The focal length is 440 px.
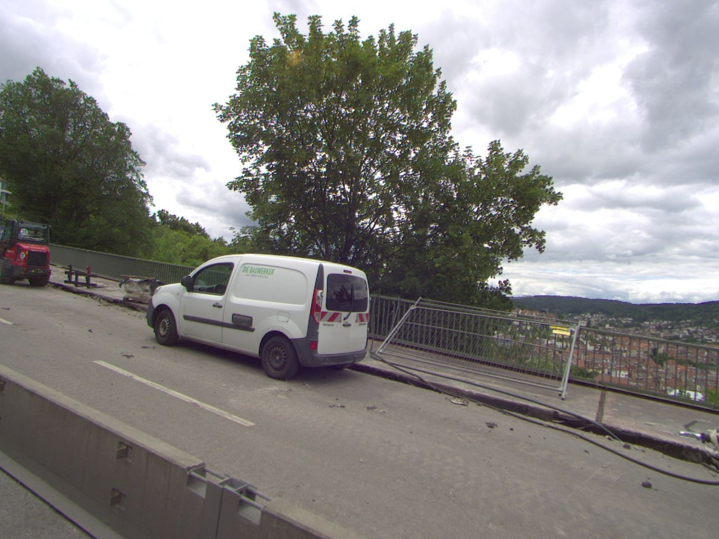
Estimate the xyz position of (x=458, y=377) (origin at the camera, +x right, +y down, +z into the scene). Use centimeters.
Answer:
(176, 185, 792)

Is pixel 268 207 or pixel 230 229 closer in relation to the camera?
pixel 230 229

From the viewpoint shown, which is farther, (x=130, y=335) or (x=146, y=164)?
(x=146, y=164)

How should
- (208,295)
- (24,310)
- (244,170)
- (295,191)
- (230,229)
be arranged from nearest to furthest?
(208,295), (24,310), (295,191), (244,170), (230,229)

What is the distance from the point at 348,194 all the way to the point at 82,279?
11886 millimetres

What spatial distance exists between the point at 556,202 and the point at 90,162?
42854 mm

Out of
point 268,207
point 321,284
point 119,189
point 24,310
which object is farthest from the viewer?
point 119,189

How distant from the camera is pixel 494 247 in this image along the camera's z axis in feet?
46.9

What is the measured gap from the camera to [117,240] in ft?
132

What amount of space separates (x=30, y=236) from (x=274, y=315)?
12029 millimetres

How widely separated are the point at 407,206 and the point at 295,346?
381 inches

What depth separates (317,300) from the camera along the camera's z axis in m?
6.26

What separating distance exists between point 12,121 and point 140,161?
1004 cm

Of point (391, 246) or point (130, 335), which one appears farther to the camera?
point (391, 246)

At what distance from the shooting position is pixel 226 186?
44.4 ft

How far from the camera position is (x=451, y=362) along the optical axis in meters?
9.23

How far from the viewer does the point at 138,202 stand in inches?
1534

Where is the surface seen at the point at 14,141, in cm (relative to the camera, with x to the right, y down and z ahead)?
(-2630, -941, 3337)

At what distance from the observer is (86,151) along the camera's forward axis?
115 ft

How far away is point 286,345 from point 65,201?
1839 inches

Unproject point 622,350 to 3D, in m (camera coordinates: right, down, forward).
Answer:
(4.81, 1.43, 8.22)

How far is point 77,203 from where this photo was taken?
36.5m

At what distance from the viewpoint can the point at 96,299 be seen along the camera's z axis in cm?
1313
